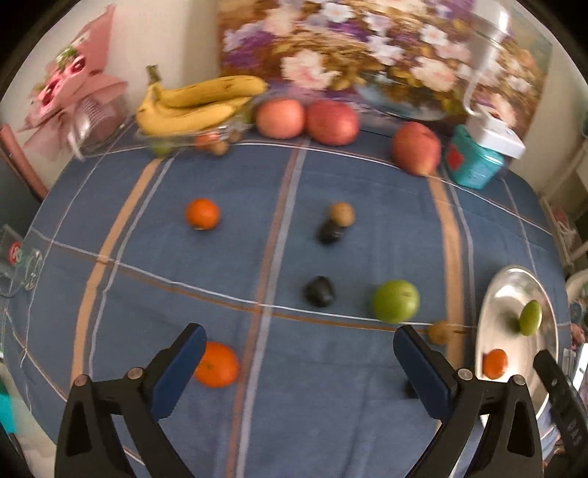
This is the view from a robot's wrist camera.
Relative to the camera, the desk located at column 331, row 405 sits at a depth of 16.8 cm.
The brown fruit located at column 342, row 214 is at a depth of 23.1 cm.
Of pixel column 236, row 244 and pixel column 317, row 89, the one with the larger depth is pixel column 317, row 89.
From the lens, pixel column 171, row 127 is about 24.1 cm away.
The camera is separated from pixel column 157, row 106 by 25.1 cm.
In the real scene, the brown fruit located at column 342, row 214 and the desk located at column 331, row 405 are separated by 18.7 cm, point to point.
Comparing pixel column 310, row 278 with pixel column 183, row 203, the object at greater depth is pixel column 183, row 203.
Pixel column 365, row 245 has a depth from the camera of 23.5 cm.
